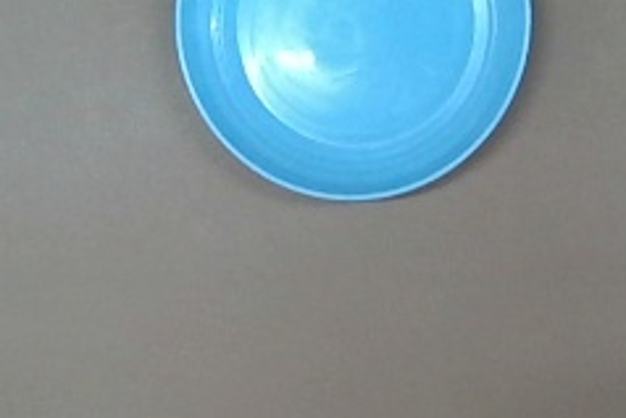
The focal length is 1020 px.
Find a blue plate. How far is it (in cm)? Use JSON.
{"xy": [353, 9], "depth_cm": 58.8}
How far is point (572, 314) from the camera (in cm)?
61.5
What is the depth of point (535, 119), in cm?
59.8
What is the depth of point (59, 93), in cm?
60.8
